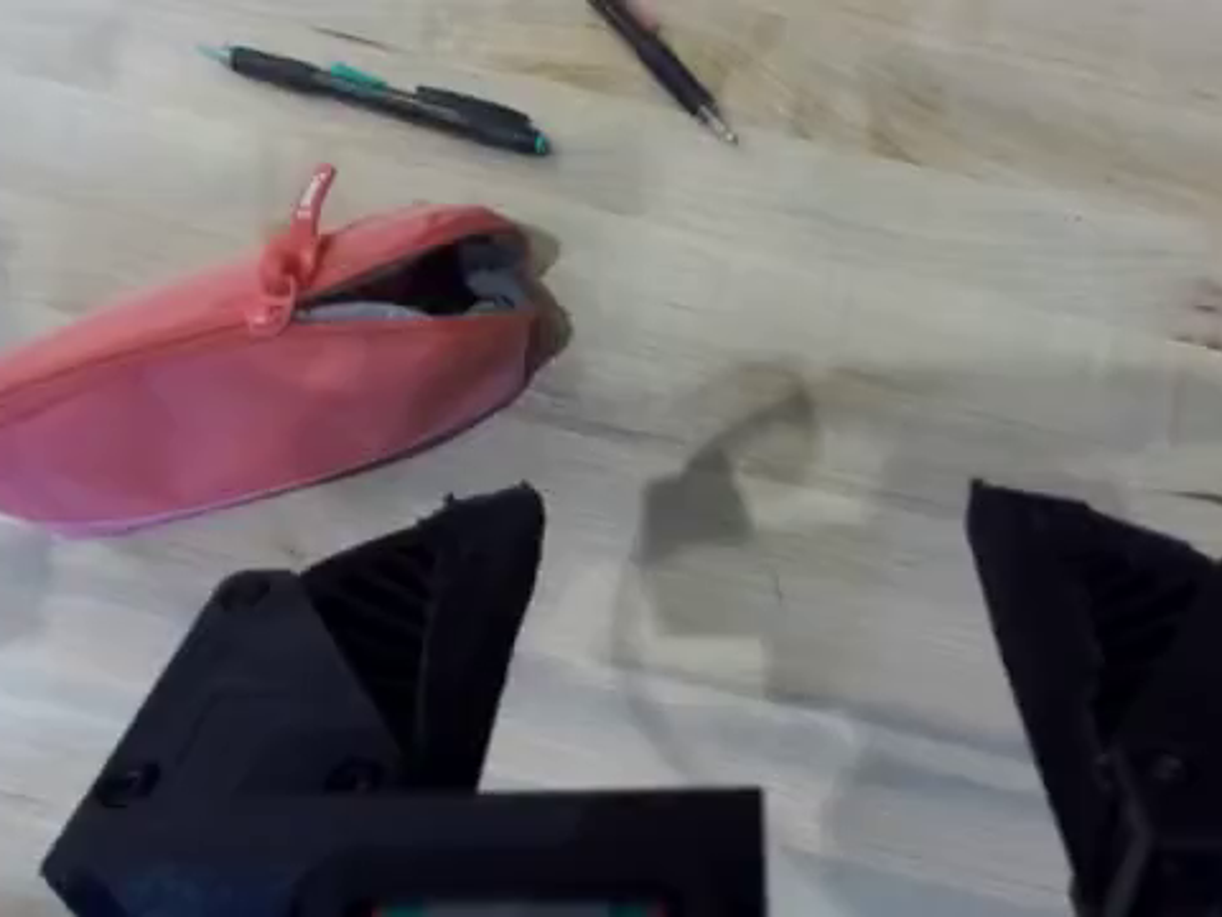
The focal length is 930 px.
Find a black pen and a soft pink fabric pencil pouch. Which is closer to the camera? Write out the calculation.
Black pen: at (474, 118), depth ≈ 37.3 cm
Soft pink fabric pencil pouch: at (288, 368), depth ≈ 30.4 cm
Compare the depths: 30.4 < 37.3
Closer: soft pink fabric pencil pouch
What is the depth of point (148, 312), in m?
0.307
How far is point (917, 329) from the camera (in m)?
0.376
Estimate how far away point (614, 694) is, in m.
0.383
